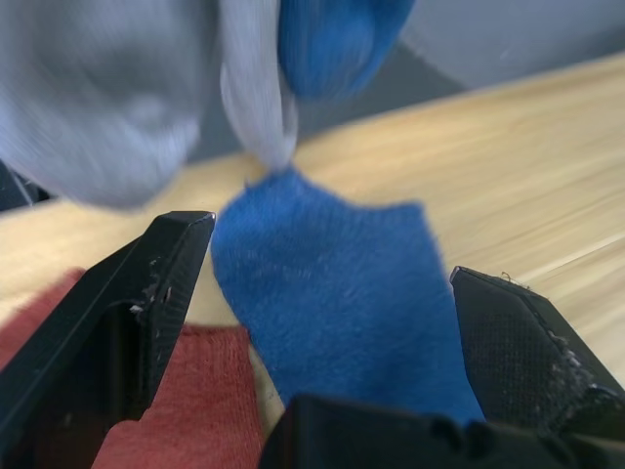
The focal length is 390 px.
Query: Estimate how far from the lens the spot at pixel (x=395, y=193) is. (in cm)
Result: approximately 20.3 cm
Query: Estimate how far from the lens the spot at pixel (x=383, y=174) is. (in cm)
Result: approximately 20.7 cm
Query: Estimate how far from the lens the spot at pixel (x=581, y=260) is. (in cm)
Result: approximately 18.8 cm
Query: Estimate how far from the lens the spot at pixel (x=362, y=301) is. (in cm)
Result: approximately 17.9 cm
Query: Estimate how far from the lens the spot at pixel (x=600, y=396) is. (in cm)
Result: approximately 6.0 cm
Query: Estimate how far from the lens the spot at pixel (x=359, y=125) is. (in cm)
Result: approximately 22.0 cm
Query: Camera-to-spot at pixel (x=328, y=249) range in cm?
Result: approximately 18.8 cm
